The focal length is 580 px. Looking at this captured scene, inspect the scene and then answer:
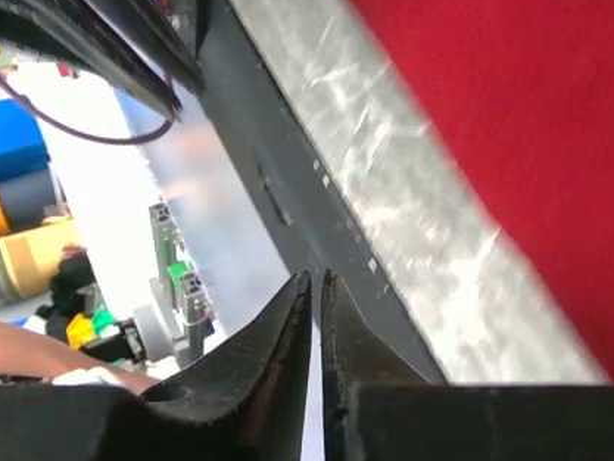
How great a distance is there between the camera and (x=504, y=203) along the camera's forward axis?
0.187m

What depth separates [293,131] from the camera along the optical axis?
324 millimetres

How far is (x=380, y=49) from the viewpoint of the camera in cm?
22.1

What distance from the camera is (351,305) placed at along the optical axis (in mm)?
119

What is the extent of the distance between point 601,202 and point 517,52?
0.157 ft

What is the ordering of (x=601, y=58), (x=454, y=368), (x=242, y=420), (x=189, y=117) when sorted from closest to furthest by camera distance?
1. (x=242, y=420)
2. (x=601, y=58)
3. (x=454, y=368)
4. (x=189, y=117)

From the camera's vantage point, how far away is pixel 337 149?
0.937 ft

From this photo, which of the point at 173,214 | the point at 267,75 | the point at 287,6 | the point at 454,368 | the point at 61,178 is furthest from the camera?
the point at 61,178

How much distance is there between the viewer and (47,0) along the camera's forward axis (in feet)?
0.469

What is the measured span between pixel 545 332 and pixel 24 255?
2521mm

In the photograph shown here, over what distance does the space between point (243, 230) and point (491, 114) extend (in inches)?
12.99

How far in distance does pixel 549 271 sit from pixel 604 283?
20 millimetres

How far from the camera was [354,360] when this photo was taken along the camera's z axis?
9.0 cm

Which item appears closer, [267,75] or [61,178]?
[267,75]

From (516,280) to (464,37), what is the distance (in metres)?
0.083

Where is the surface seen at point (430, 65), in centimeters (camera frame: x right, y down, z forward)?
(4.3, -5.7, 19.7)

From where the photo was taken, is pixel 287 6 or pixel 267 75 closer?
pixel 287 6

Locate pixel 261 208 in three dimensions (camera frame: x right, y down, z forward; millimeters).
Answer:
(-32, -16, 412)

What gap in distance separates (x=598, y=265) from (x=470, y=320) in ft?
0.252

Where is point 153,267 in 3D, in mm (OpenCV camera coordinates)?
(-270, 65, 1043)

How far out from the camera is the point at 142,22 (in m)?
0.158

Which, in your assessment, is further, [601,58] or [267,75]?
[267,75]

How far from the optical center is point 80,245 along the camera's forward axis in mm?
2452
